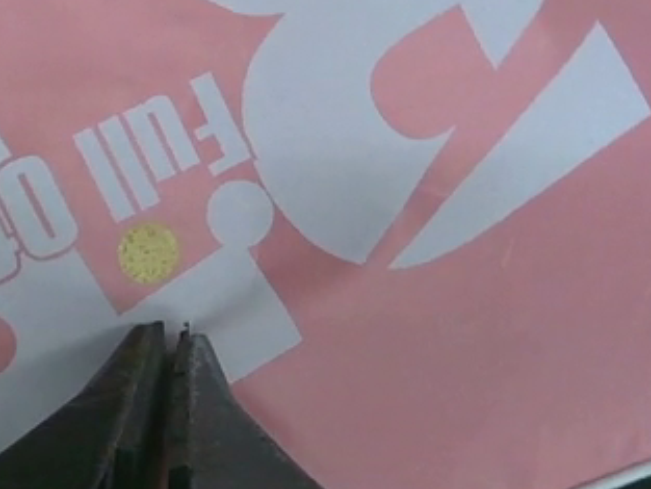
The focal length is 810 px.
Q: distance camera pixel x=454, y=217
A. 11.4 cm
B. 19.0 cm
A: B
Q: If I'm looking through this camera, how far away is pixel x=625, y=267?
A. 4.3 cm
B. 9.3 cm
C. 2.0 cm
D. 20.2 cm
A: D
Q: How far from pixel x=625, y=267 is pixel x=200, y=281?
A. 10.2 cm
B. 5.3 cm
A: A
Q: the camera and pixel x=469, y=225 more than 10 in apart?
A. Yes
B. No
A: B
